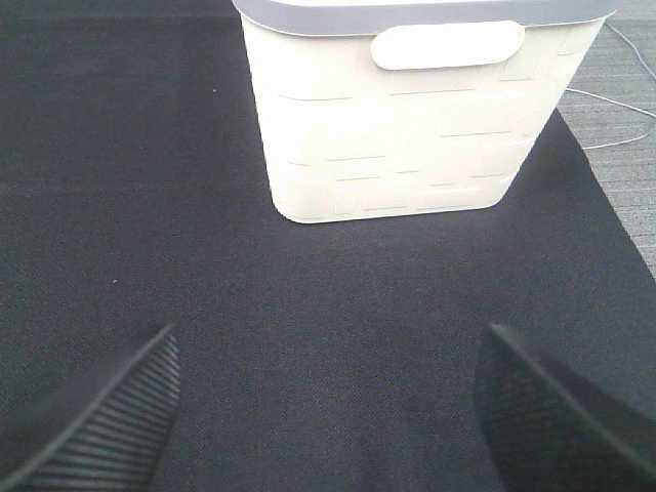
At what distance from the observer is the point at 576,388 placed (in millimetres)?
87

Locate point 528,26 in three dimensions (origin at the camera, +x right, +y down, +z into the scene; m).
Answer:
(0.116, -0.117, 0.299)

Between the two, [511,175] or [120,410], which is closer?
[120,410]

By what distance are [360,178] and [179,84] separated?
274mm

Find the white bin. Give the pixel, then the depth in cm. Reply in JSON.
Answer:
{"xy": [410, 112], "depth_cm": 34.5}

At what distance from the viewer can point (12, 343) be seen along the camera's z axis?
0.369 m

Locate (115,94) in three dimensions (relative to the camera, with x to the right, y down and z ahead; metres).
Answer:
(-0.225, -0.141, 0.547)

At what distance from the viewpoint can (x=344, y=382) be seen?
35.8cm

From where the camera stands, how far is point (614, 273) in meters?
0.423

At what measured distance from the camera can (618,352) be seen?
379 millimetres

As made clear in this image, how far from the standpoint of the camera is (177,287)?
1.321 feet

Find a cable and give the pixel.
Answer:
(614, 101)

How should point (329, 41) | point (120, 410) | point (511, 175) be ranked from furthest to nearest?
point (511, 175) → point (329, 41) → point (120, 410)

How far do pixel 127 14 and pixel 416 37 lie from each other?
489 mm

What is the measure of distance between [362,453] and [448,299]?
5.33 inches

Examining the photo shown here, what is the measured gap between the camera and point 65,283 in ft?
1.315

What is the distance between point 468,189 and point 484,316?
4.21 inches

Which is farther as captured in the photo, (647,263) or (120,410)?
(647,263)

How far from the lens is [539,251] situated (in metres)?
0.435
